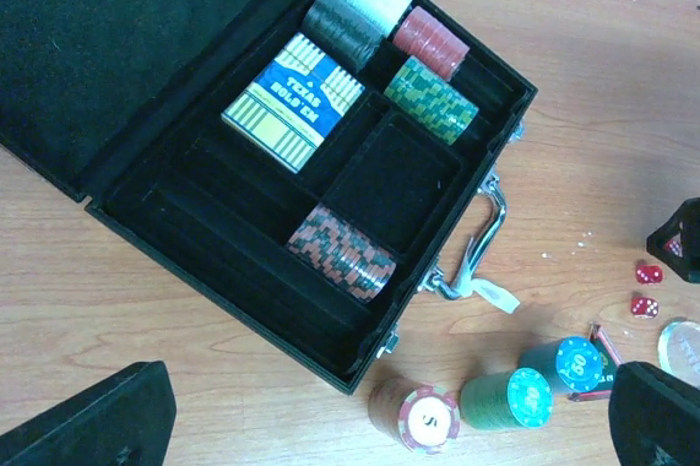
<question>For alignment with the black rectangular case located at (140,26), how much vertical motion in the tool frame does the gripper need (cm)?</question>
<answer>5.7 cm up</answer>
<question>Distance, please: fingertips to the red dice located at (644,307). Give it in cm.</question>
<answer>About 40.5 cm</answer>
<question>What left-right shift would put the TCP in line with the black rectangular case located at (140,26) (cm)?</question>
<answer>14.3 cm to the left</answer>
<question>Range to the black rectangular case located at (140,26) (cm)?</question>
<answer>About 27.1 cm</answer>
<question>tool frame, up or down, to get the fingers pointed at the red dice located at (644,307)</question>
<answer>Down</answer>
